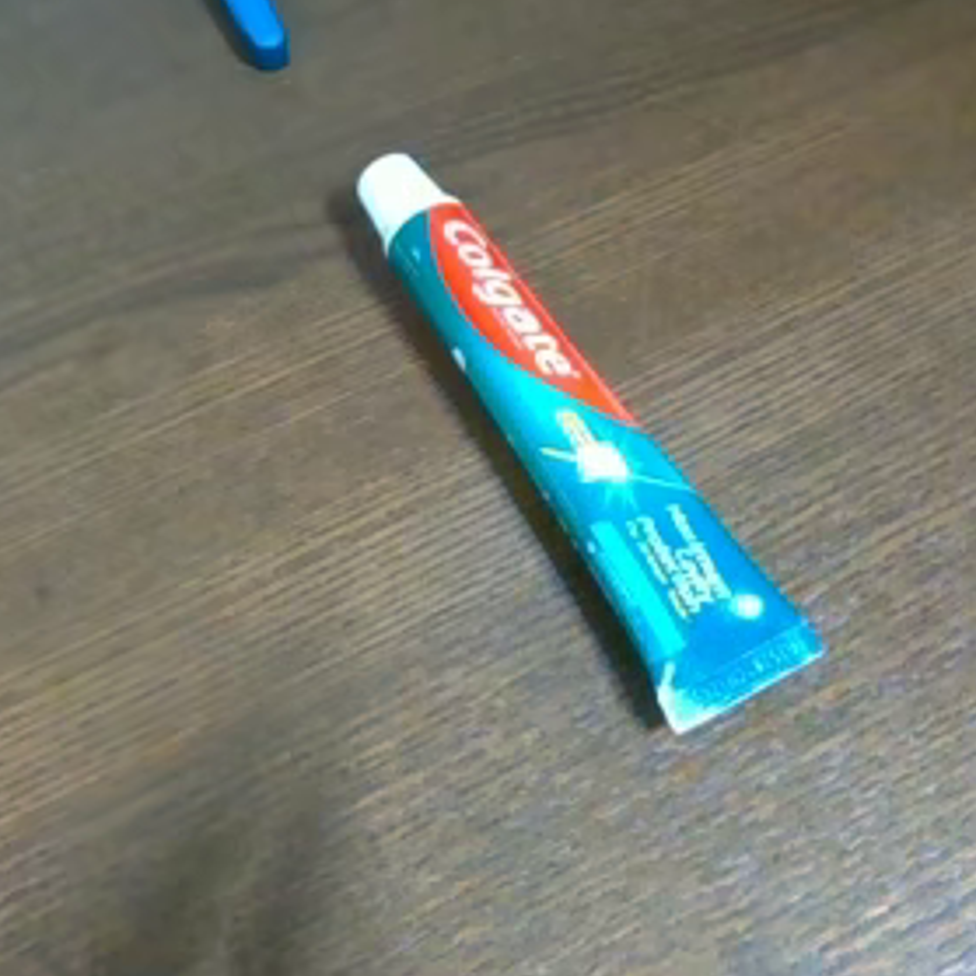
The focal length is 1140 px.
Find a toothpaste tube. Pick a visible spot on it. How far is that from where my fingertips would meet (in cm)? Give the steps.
Where the fingertips would meet: at (390, 763), depth ~ 9.5 cm
Toothpaste tube: at (718, 627), depth ~ 20.9 cm
Ahead = object depth - fingertip depth = 20.9 - 9.5 = 11.4 cm
Right of the fingertips ~ 6.0 cm
Down from the fingertips ~ 1.7 cm
Straight-line distance = sqrt(ahead**2 + right**2 + down**2) = sqrt(11.4**2 + 6.0**2 + 1.7**2) = 13.0 cm
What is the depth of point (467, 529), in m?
0.23
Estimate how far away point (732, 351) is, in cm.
25.8
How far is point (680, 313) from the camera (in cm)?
26.6
